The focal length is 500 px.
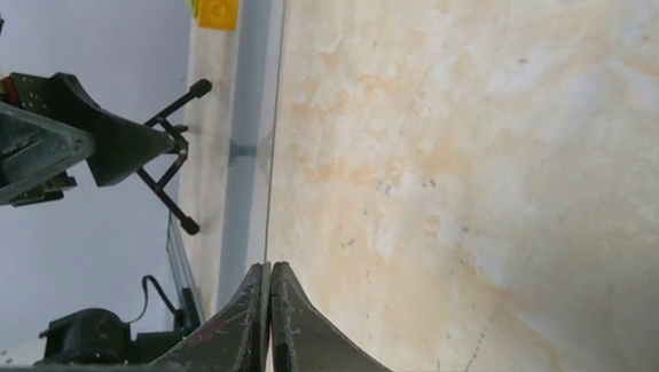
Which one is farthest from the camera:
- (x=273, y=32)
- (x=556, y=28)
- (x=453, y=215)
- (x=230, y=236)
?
(x=230, y=236)

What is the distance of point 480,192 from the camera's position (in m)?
0.150

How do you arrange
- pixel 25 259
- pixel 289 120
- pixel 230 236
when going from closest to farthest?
pixel 289 120 → pixel 230 236 → pixel 25 259

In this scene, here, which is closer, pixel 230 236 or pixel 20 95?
pixel 20 95

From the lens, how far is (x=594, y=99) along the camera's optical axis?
0.387ft

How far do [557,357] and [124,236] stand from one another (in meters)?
0.755

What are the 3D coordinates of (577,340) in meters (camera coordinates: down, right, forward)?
(0.036, 0.057, 0.119)

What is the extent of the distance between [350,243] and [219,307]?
27.6cm

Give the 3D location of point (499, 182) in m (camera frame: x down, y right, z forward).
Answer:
(-0.001, 0.047, 0.144)

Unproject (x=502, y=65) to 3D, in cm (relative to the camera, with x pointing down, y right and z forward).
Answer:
(-3.3, 4.8, 14.4)

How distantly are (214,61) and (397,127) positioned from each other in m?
0.353

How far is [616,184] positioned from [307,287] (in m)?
0.179

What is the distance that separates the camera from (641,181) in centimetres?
10.7

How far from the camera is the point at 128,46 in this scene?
0.674m

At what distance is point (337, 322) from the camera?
232mm

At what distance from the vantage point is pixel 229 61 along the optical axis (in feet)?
1.456

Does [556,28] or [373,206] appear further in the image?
[373,206]

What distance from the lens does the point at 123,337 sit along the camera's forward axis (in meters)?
0.500

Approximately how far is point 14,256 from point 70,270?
84mm

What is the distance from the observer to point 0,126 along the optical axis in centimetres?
28.7

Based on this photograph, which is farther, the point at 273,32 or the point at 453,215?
the point at 273,32

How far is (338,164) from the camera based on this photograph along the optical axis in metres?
0.237
